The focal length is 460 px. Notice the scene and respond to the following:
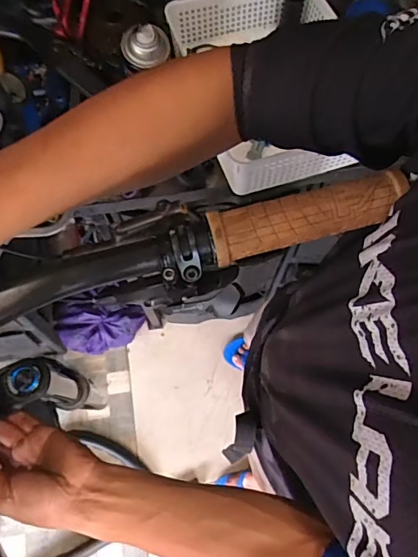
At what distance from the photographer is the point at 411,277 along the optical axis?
24.0 cm

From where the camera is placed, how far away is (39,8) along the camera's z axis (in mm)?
734

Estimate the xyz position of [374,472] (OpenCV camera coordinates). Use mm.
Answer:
(94, 109, 259)

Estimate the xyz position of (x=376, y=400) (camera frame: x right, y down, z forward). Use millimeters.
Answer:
(99, 72, 271)

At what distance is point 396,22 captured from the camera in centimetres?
26.2

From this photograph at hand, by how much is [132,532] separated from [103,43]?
0.617 metres

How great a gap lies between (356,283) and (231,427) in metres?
1.193

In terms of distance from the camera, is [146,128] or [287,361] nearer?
[146,128]

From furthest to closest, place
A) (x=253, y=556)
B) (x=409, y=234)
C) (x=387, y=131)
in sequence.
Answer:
1. (x=253, y=556)
2. (x=387, y=131)
3. (x=409, y=234)

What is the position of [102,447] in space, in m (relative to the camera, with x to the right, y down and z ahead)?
(-0.308, 0.489, 1.370)

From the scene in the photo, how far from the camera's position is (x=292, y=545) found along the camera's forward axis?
394 mm

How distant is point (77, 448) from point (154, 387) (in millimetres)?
1034

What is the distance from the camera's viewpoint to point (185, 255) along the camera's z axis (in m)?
0.292

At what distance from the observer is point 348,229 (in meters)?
0.301

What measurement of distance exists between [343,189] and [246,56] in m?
0.126

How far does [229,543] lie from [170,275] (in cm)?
25.4

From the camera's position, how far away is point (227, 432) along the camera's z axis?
4.615 ft

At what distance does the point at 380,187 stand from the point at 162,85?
16.3cm

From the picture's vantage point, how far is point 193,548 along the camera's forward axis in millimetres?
401

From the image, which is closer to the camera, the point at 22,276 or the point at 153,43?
the point at 22,276

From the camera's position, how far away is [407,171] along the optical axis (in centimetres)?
29.4

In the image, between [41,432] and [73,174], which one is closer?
[73,174]

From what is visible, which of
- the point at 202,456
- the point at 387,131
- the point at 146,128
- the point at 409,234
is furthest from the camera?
the point at 202,456
